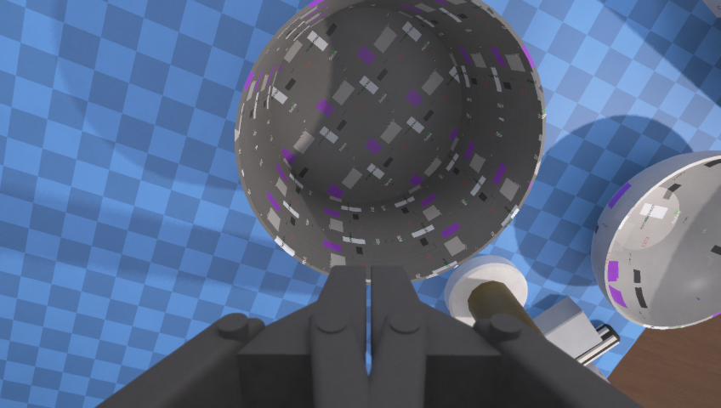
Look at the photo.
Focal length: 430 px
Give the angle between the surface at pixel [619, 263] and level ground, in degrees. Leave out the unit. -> 32
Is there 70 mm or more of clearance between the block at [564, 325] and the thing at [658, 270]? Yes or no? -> no
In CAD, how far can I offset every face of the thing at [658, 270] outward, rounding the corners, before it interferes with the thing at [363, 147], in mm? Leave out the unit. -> 143
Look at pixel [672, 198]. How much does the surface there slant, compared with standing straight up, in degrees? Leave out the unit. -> 89
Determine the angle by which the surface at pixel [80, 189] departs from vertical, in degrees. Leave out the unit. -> 90
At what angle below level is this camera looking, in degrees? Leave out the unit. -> 66
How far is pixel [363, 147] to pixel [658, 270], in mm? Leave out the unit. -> 366
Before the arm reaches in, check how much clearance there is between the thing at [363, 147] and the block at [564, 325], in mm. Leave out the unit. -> 225
